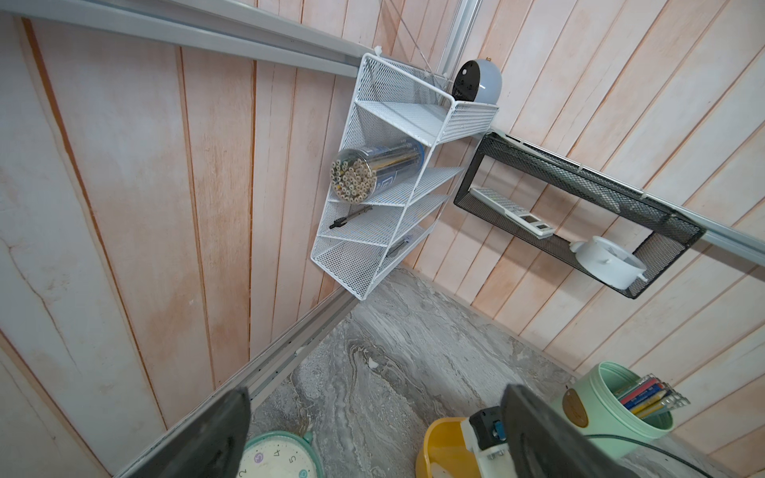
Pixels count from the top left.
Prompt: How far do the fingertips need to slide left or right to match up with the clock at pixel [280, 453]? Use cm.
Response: Left by 11.9 centimetres

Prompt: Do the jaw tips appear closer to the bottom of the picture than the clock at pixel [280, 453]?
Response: No

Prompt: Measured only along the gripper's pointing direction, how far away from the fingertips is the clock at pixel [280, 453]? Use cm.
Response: 12.5 centimetres

